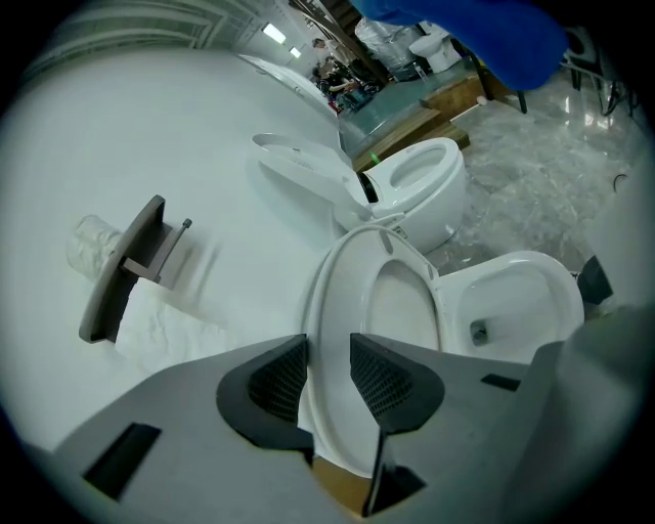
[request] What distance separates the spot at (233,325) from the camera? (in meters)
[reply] 0.327 m.
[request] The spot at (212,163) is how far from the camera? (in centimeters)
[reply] 42.4 cm.
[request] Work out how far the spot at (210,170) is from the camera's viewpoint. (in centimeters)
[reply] 41.1 cm.
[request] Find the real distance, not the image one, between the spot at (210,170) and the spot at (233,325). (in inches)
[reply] 20.1 in.
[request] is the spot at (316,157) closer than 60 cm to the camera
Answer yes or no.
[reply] No.
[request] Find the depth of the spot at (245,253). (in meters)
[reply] 0.418 m.
